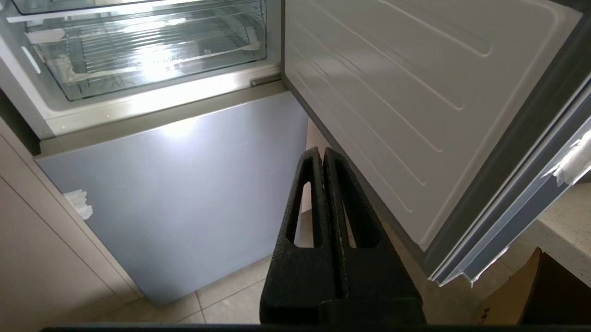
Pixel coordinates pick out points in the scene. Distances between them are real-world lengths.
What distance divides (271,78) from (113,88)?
360mm

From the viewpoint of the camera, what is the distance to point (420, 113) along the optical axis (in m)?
0.347

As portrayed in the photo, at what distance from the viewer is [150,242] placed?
844mm

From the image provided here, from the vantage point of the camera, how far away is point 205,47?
0.676 metres

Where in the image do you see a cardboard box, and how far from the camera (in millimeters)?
[531, 291], 818 millimeters

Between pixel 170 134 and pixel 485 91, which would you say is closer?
pixel 485 91

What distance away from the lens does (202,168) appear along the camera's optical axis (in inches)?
30.28

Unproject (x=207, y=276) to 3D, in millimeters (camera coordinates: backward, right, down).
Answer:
(-1112, -338, 416)

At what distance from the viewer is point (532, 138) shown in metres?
0.243

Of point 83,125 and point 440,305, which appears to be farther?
point 440,305

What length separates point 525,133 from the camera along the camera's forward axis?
24.6 centimetres

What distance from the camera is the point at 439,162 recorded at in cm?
34.0

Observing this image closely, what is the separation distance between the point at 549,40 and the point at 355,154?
309 mm

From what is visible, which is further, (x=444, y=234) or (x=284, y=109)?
(x=284, y=109)

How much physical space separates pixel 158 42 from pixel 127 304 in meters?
0.983

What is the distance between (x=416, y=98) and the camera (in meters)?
0.347

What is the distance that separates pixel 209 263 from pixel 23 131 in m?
0.668

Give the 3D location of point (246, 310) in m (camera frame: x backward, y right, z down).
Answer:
(-1.122, -0.192, 0.548)
